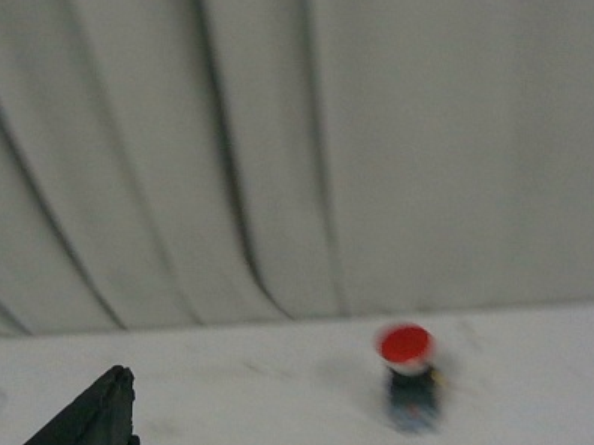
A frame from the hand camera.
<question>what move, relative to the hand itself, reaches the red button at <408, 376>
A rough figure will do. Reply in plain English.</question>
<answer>I can touch the red button at <408, 376> with my fingertips by moving 6 cm to the right, 23 cm down and 24 cm forward.</answer>
